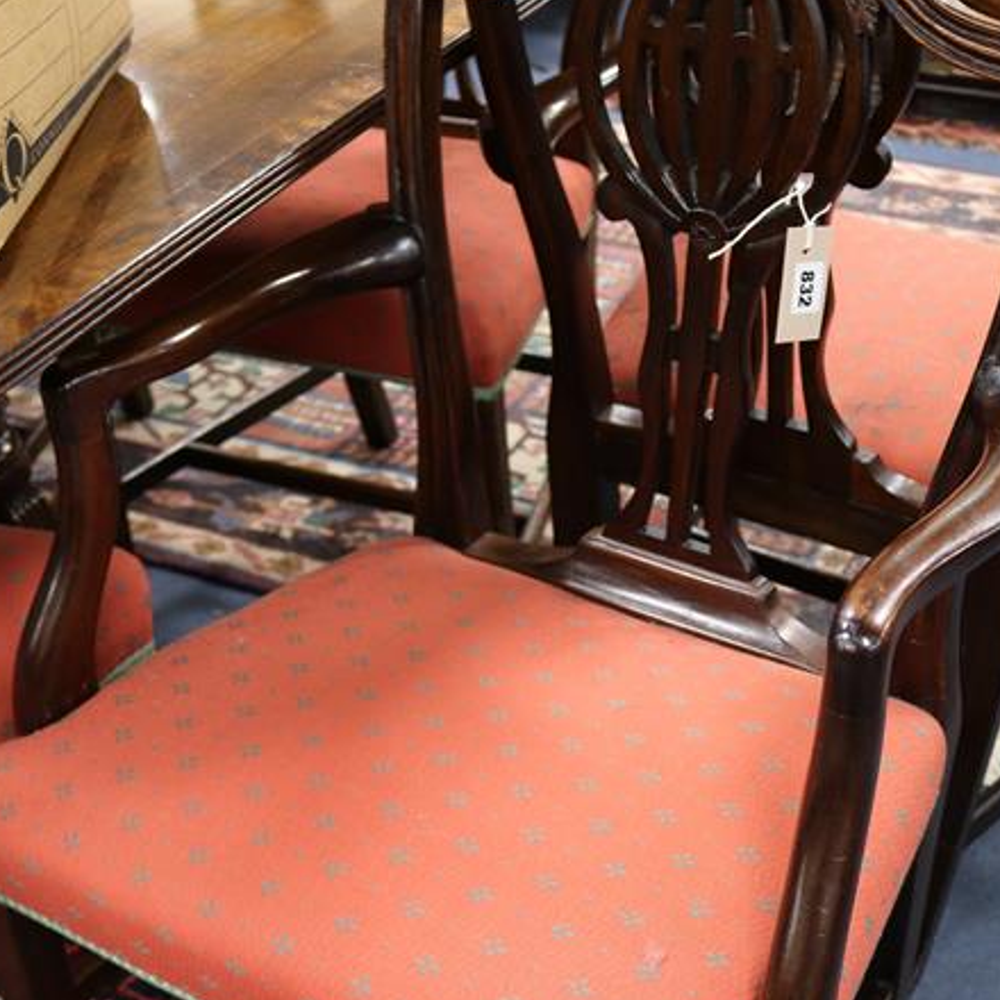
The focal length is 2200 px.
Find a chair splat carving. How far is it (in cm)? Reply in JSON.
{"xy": [723, 173], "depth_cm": 125.1}
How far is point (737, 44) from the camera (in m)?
1.20
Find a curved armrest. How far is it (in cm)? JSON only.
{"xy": [860, 717], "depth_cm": 104.0}
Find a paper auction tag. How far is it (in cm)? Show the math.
Location: (805, 282)
Edge pixels: (789, 344), (814, 226)
Apparent span = sqrt((814 - 789)^2 + (344 - 226)^2) = 121 px
True span: about 6.9 cm
Distance = focal length * true span / apparent span = 2200 * 6.9 / 121 = 125.5 cm
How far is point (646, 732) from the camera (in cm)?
128.3
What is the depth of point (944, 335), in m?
1.59
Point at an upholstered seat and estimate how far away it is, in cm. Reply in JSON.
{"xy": [462, 862], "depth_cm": 120.4}
